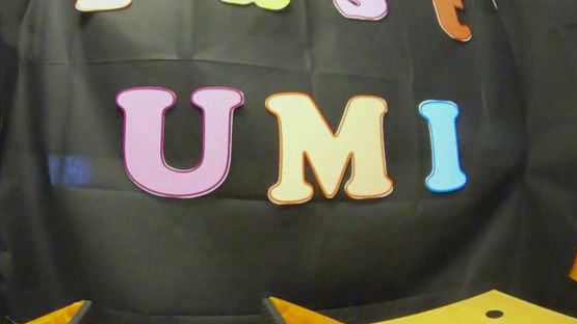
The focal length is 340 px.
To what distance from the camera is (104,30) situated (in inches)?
28.41

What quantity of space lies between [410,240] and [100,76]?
0.960m

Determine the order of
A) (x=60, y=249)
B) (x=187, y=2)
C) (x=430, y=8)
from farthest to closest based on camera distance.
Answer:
(x=430, y=8)
(x=187, y=2)
(x=60, y=249)

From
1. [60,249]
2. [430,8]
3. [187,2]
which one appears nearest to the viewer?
[60,249]

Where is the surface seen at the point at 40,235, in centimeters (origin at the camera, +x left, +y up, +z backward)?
(61.7, -23.3, -64.9)

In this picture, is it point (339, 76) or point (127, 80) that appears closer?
point (127, 80)

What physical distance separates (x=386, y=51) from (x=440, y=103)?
22.5 centimetres

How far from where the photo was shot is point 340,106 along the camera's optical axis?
0.823 m

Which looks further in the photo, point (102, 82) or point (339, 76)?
point (339, 76)

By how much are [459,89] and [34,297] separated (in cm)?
138.3

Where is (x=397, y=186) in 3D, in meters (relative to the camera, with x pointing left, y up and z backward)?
(-0.294, -0.074, -0.842)

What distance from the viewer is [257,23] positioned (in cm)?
80.4

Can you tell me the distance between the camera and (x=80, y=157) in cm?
68.6

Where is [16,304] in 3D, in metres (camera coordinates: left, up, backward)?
(0.676, -0.468, -0.577)

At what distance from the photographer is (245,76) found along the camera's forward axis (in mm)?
779

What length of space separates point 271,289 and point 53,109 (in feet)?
2.547

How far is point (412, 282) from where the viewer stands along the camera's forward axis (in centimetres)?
84.7

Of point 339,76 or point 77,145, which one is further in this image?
point 339,76

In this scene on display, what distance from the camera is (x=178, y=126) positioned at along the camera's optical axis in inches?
28.98

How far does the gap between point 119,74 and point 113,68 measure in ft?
0.088

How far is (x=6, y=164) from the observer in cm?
60.6

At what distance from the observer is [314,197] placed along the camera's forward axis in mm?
792

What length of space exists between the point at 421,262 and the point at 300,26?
0.800 metres
